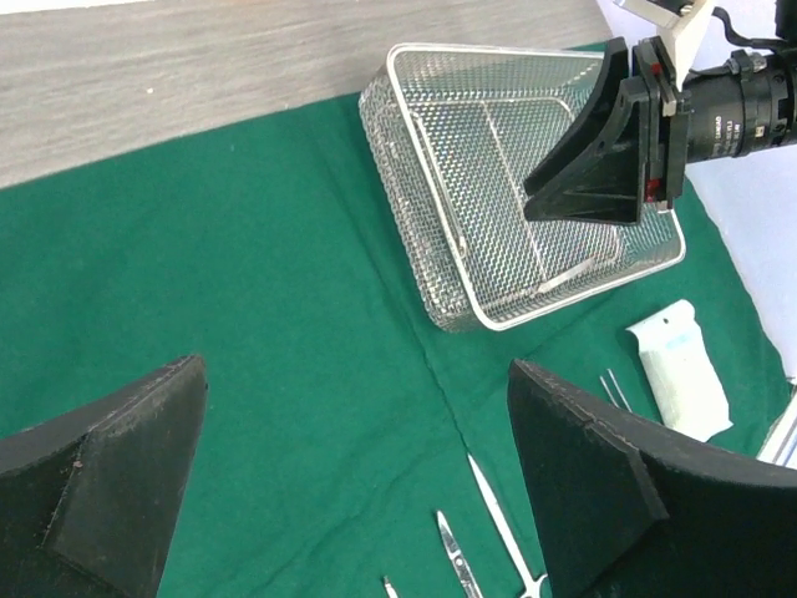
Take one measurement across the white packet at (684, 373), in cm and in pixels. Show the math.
True span ≈ 7.3 cm
Edges: (651, 386), (710, 364)
Span in the image = sqrt((710 - 651)^2 + (386 - 364)^2) = 63 px
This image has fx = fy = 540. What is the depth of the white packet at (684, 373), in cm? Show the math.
Distance from the camera = focal length * true span / span in the image = 540 * 7.3 / 63 = 62.6 cm
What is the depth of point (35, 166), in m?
0.345
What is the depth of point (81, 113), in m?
0.367
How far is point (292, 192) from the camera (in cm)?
43.6
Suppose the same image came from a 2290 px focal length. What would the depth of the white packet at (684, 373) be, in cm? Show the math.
Distance from the camera = focal length * true span / span in the image = 2290 * 7.3 / 63 = 265.3 cm
